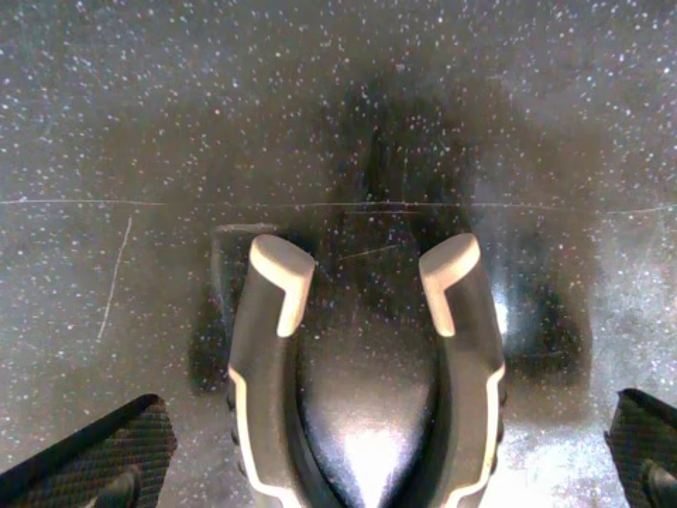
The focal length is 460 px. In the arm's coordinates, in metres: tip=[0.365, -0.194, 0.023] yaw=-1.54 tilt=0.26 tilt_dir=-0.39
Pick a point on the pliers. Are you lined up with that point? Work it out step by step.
Pliers: at (278, 354)
Spot straight below the gripper: (378, 397)
Offset right in the image ≈ -0.019 m
Offset up in the image ≈ 0.019 m
Image right, in the arm's axes = (cos(yaw), sin(yaw)) = (cos(-1.54), sin(-1.54)) = (0.031, -1.000)
Image up, in the arm's axes = (-sin(yaw), cos(yaw)) = (1.000, 0.031)
Move = offset right × image right + offset up × image up = -0.019 × (0.031, -1.000) + 0.019 × (1.000, 0.031) = (0.018, 0.020) m
Goal = tip + move = (0.365, -0.194) + (0.018, 0.020) = (0.383, -0.174) m
Length of the move = √(0.018² + 0.020²) = 0.027 m
Lined up (within 0.02 m)? 0.027 ≥ 0.02, so no
